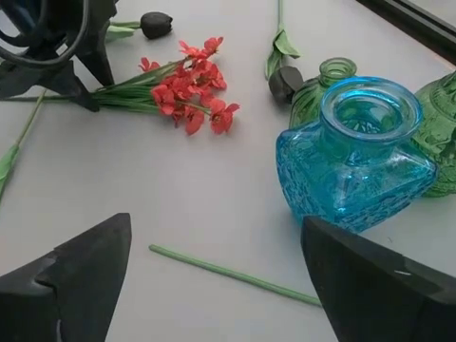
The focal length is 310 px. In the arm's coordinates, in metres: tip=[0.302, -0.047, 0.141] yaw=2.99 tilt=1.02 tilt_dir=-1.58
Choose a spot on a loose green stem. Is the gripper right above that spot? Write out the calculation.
Loose green stem: pixel (232, 275)
Where the gripper would land: (251, 317)
Offset right in the picture ~ -0.012 m
Offset up in the picture ~ 0.031 m
Picture right, in the arm's axes = (cos(yaw), sin(yaw)) = (cos(2.99), sin(2.99)) = (-0.989, 0.151)
Picture up, in the arm's axes = (-sin(yaw), cos(yaw)) = (-0.151, -0.989)
Move = offset right * picture right + offset up * picture up = -0.012 * (-0.989, 0.151) + 0.031 * (-0.151, -0.989) = (0.007, -0.032) m
Target = tip + move = (0.302, -0.047) + (0.007, -0.032) = (0.309, -0.079) m
Length of the move = sqrt(0.007**2 + (-0.032)**2) = 0.033 m
Lined up (within 0.02 m)? 0.033 >= 0.02, so no
